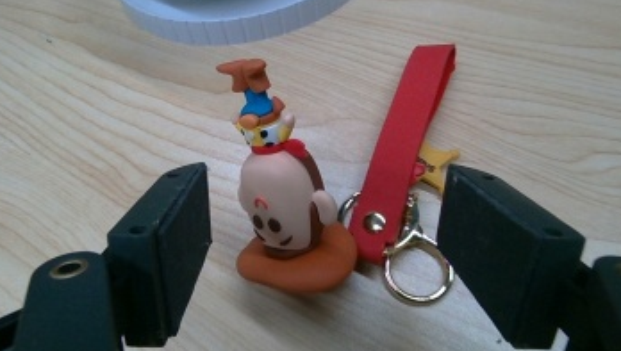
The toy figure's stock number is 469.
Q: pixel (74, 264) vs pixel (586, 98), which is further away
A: pixel (586, 98)
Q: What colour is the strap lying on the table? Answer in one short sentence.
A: The strap is red.
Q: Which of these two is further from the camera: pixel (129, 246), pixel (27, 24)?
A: pixel (27, 24)
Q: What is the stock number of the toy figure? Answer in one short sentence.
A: The toy figure's stock number is 469.
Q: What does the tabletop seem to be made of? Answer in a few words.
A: Light wood or wood-look laminate.
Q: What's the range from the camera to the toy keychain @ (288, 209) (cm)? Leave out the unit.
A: 11.3
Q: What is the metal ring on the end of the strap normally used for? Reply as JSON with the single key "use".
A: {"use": "holding keys"}
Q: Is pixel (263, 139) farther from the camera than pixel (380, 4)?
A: no
